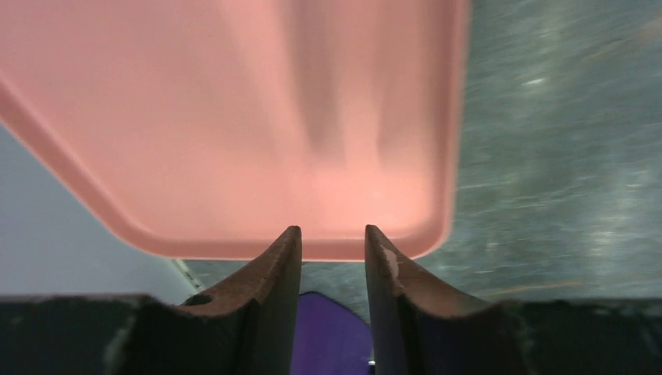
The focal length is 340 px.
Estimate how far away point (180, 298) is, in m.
0.39
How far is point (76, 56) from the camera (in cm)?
15.1
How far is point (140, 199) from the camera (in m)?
0.22
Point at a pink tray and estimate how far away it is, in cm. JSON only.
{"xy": [234, 117], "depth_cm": 16.4}
